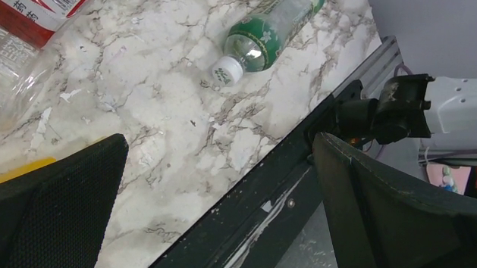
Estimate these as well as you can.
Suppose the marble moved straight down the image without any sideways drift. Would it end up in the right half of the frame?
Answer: No
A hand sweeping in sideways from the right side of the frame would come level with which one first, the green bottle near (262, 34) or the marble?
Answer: The green bottle
